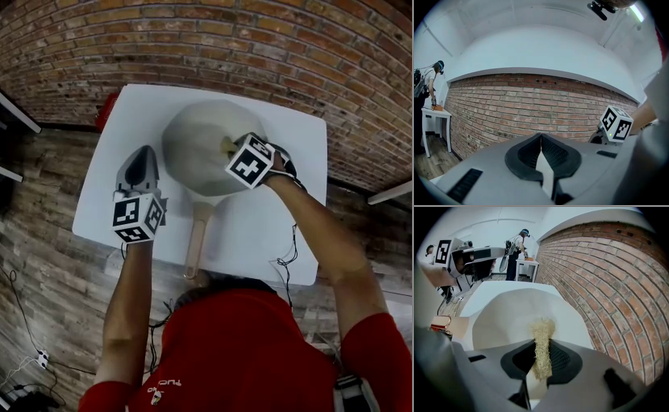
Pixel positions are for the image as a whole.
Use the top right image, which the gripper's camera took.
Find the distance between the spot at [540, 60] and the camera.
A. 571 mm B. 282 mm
A
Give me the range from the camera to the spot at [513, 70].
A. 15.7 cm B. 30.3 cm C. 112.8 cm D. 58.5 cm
D
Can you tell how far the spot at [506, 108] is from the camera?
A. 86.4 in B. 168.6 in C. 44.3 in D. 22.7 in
D
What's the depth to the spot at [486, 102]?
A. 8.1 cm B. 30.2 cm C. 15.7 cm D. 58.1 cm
D
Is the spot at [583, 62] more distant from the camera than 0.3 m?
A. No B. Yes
B
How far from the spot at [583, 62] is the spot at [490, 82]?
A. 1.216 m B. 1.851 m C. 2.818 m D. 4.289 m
A
